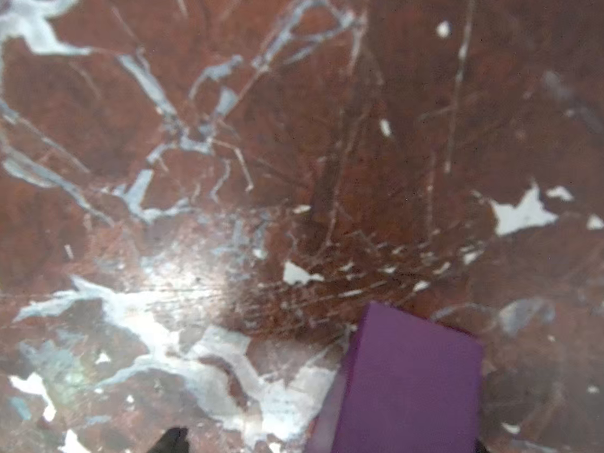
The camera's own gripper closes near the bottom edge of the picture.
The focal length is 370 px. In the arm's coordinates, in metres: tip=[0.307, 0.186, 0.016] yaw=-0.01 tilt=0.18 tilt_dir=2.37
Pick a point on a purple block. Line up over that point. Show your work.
Purple block: at (402, 426)
Where the gripper would land: (311, 421)
Offset right in the image ≈ 0.021 m
Offset up in the image ≈ 0.019 m
Image right, in the arm's axes = (cos(yaw), sin(yaw)) = (cos(-0.01), sin(-0.01)) = (1.000, -0.010)
Image up, in the arm's axes = (-sin(yaw), cos(yaw)) = (0.010, 1.000)
Move = offset right × image right + offset up × image up = 0.021 × (1.000, -0.010) + 0.019 × (0.010, 1.000) = (0.021, 0.019) m
Target = tip + move = (0.307, 0.186) + (0.021, 0.019) = (0.328, 0.205) m
Length of the move = √(0.021² + 0.019²) = 0.028 m
Lined up before the move (within 0.02 m)? 0.028 ≥ 0.02, so no
